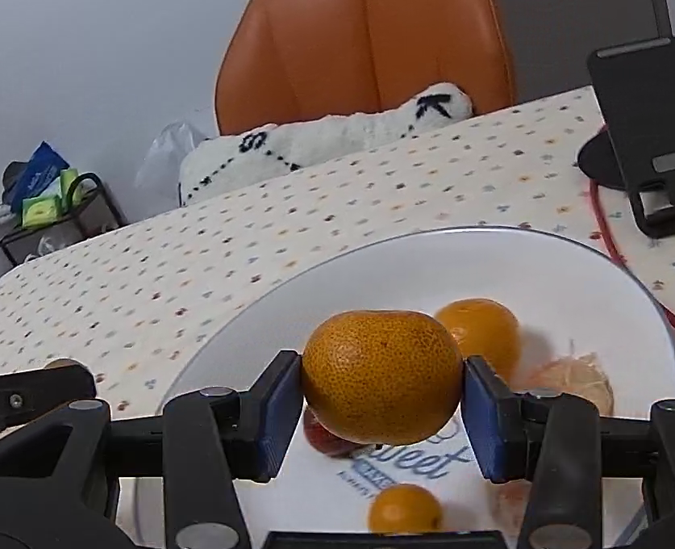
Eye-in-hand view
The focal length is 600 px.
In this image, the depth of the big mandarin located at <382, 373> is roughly 128 mm.
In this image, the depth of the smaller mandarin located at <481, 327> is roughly 224 mm.
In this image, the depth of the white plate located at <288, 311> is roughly 293 mm.
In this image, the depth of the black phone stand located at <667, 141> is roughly 283 mm.
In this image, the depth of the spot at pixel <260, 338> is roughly 287 mm.
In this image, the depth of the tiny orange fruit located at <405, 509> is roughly 182 mm.
